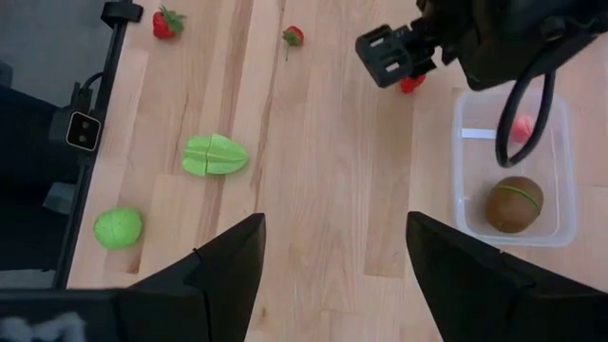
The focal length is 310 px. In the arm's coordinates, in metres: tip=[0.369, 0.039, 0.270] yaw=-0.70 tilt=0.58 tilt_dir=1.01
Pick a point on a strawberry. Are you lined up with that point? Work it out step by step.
Strawberry: pixel (167, 20)
Going straight down, the gripper lands at: (332, 235)
Error right in the image ~ -0.219 m
Error up in the image ~ 0.283 m
Image right, in the arm's axes = (cos(yaw), sin(yaw)) = (cos(-0.70), sin(-0.70)) = (0.765, -0.644)
Image up, in the arm's axes = (-sin(yaw), cos(yaw)) = (0.644, 0.765)
Move = error right * image right + error up * image up = -0.219 * (0.765, -0.644) + 0.283 * (0.644, 0.765) = (0.015, 0.358) m
Goal = tip + move = (0.369, 0.039) + (0.015, 0.358) = (0.384, 0.397) m
Length of the move = sqrt(0.015**2 + 0.358**2) = 0.358 m
Lined up (within 0.02 m)? 0.358 >= 0.02, so no
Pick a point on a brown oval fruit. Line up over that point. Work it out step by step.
Brown oval fruit: pixel (514, 205)
Going straight down, the gripper lands at: (332, 235)
Error right in the image ~ 0.194 m
Error up in the image ~ 0.031 m
Image right, in the arm's axes = (cos(yaw), sin(yaw)) = (cos(-0.70), sin(-0.70)) = (0.765, -0.644)
Image up, in the arm's axes = (-sin(yaw), cos(yaw)) = (0.644, 0.765)
Move = error right * image right + error up * image up = 0.194 * (0.765, -0.644) + 0.031 * (0.644, 0.765) = (0.168, -0.101) m
Goal = tip + move = (0.369, 0.039) + (0.168, -0.101) = (0.537, -0.062) m
Length of the move = sqrt(0.168**2 + (-0.101)**2) = 0.196 m
Lined up before moving (within 0.02 m)? 0.196 >= 0.02, so no
